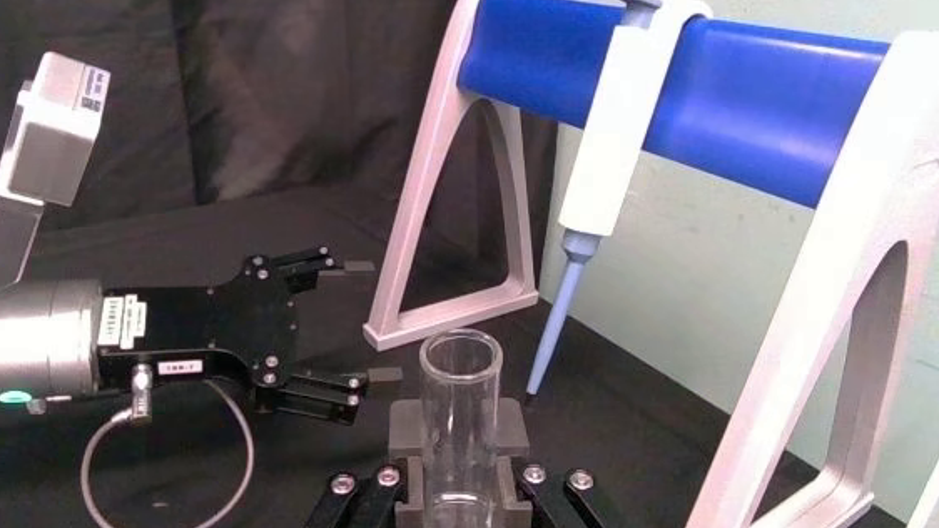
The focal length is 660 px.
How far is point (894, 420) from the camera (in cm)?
64.0
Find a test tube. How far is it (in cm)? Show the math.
Position in the image: (460, 360)
Edge pixels: (423, 441), (495, 441)
Size in pixels = 495 - 423 = 72 px
Physical size ≈ 1.6 cm
Distance from the camera = focal length × physical size / size in pixels = 660 × 1.6 / 72 = 14.7 cm
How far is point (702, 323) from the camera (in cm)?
80.1
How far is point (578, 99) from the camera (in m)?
0.37
